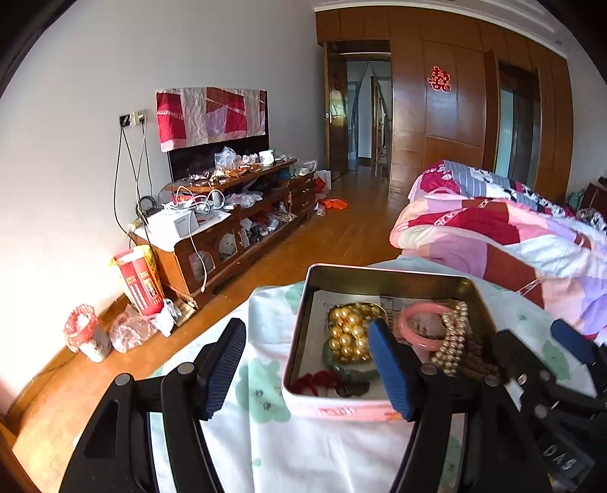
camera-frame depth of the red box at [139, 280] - 93.1cm
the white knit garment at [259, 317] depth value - not found
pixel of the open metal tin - [390, 278]
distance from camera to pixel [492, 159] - 179.4cm
